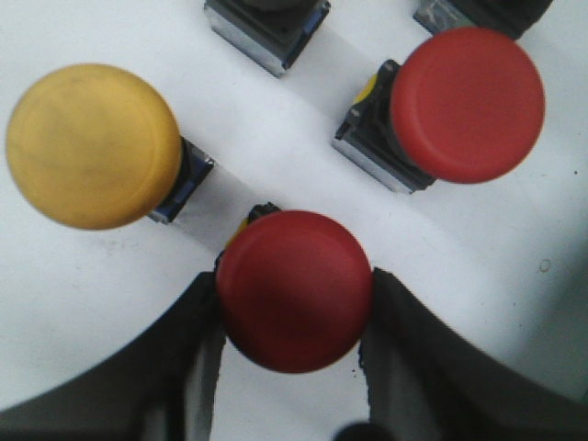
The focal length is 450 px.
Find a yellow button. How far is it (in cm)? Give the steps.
Position in the image: (95, 151)
Edges: (93, 64), (93, 228)
Apparent span = 228 − 64 = 164 px
Real span ≈ 3.7 cm
Distance = focal length × real span ÷ apparent span = 450 × 3.7 ÷ 164 = 10.2 cm
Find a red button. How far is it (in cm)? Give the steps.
Position in the image: (469, 100)
Edges: (390, 105), (544, 105)
Apparent span = 544 − 390 = 154 px
Real span ≈ 3.7 cm
Distance = focal length × real span ÷ apparent span = 450 × 3.7 ÷ 154 = 10.8 cm
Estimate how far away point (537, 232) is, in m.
0.192
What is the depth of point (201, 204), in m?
0.177
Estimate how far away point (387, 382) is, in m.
0.102
